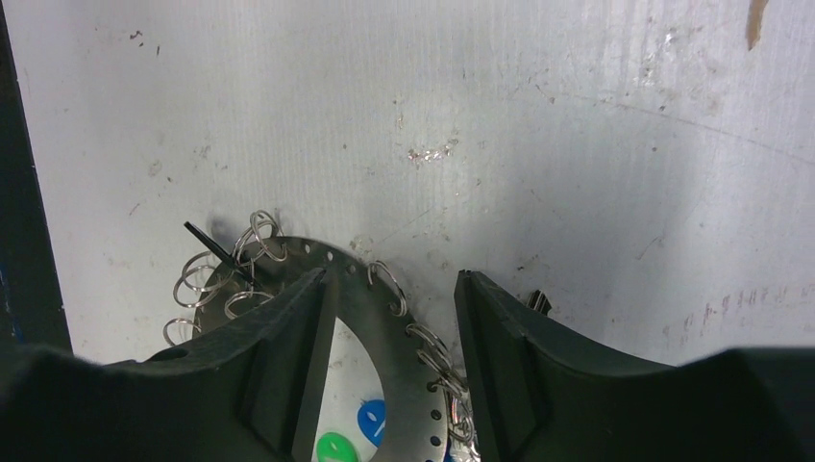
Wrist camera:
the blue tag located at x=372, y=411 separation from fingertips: 6.8 centimetres
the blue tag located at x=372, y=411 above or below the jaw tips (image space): below
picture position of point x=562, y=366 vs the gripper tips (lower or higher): lower
